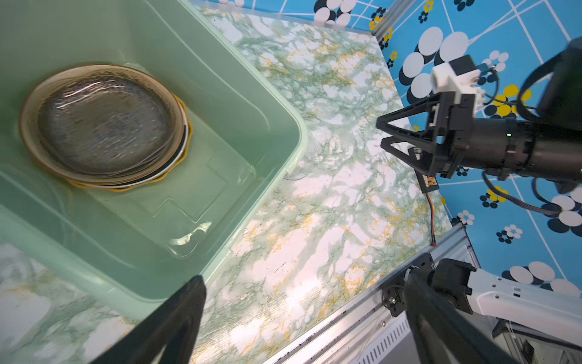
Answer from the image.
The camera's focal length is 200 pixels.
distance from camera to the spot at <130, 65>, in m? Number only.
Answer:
0.375
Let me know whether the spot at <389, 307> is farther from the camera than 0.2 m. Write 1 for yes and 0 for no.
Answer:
1
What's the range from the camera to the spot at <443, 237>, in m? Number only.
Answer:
0.642
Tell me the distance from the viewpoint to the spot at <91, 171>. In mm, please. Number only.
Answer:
277
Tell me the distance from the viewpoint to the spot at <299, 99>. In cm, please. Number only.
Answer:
54.2
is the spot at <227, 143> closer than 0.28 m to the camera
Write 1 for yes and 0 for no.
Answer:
0
